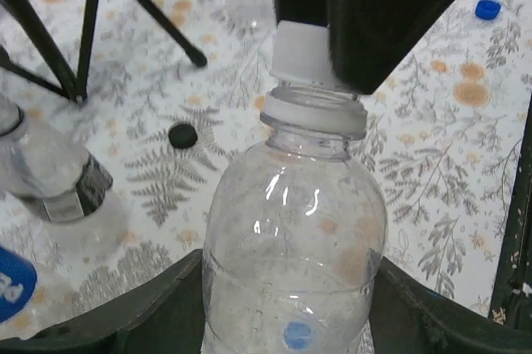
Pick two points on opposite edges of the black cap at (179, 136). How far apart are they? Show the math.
True size ~ 2.9 cm
Opposite edges: (169, 139), (196, 132)
Apparent size = sqrt((196 - 169)**2 + (139 - 132)**2) = 28 px
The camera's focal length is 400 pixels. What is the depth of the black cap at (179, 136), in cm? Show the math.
Distance = focal length * true size / apparent size = 400 * 2.9 / 28 = 41.4 cm
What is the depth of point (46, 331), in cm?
7.6
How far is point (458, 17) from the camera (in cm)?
52.7
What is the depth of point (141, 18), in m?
0.545
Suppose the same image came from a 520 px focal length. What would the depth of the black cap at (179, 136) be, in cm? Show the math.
Distance = focal length * true size / apparent size = 520 * 2.9 / 28 = 53.9 cm
